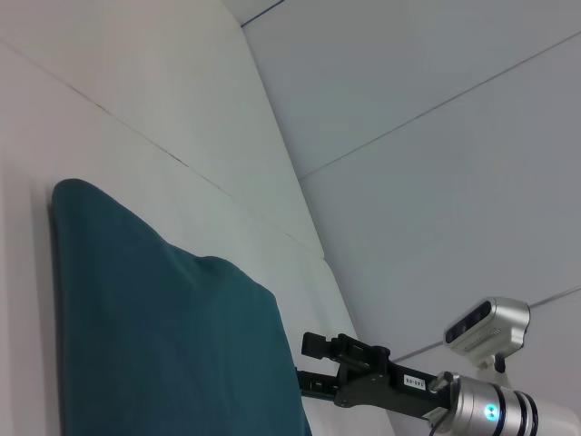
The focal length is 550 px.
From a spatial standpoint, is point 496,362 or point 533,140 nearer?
point 496,362

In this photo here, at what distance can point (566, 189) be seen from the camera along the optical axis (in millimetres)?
881

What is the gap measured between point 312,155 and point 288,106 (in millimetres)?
125

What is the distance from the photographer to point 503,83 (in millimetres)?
966

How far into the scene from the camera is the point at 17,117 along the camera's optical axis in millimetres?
363

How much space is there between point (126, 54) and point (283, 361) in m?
0.35

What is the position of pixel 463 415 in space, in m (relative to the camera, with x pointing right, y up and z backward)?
(0.170, -0.185, -0.532)

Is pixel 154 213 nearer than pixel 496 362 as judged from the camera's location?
Yes

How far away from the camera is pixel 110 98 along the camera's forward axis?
495 millimetres

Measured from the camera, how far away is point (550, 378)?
0.82 meters

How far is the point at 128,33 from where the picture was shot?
608 millimetres

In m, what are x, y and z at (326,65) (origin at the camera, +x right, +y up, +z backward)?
(0.083, 0.314, -1.113)

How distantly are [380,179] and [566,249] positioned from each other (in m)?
0.32

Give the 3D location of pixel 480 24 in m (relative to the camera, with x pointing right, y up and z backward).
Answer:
(0.353, 0.358, -1.008)

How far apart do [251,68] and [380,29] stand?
26.4cm

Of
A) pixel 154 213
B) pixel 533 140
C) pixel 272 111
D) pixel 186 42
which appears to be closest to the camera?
pixel 154 213

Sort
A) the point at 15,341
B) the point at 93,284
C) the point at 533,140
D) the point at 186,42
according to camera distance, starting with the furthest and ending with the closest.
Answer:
the point at 533,140 > the point at 186,42 > the point at 93,284 > the point at 15,341

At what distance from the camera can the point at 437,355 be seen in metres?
0.90

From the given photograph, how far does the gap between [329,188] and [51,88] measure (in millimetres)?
682

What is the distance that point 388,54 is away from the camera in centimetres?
106.4

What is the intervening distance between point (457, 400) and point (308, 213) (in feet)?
1.73

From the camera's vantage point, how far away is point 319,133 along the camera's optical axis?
1.08 metres
